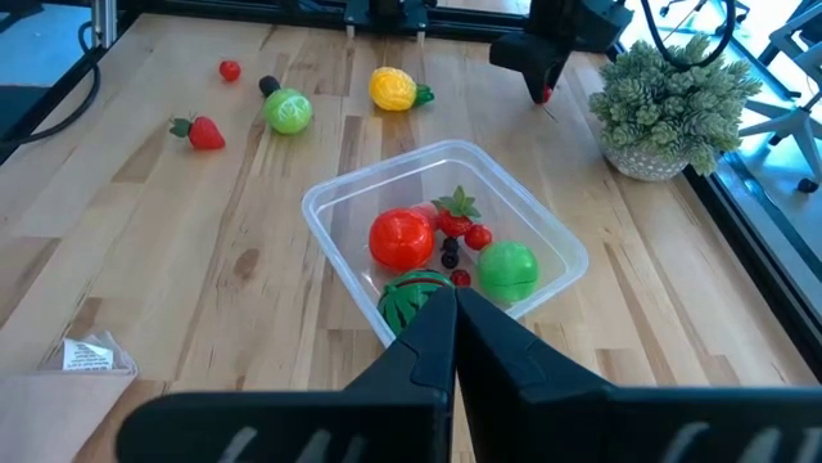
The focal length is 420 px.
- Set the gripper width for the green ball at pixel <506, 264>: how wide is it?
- About 1.8 inches, judging by the image.
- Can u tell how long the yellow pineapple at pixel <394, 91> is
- It's about 2.7 inches long.
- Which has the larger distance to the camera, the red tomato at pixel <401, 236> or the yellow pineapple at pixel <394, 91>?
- That would be the yellow pineapple.
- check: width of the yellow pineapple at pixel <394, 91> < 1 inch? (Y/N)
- N
